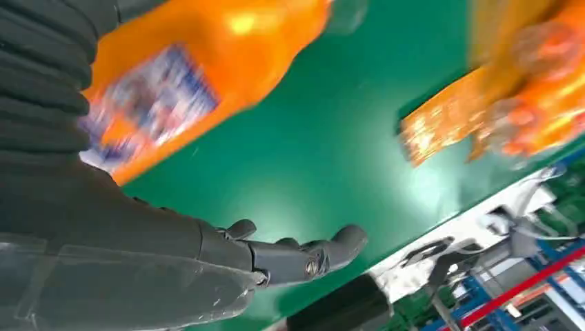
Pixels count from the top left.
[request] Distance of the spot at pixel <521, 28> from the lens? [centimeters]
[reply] 32 centimeters.
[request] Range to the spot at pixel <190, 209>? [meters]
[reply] 0.34 meters.
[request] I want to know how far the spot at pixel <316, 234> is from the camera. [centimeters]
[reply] 49 centimeters.
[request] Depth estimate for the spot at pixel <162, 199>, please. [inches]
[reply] 12 inches.
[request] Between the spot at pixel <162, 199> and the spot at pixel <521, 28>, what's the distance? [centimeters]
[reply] 43 centimeters.
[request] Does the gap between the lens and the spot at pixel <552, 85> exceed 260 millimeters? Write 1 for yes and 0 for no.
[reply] 1
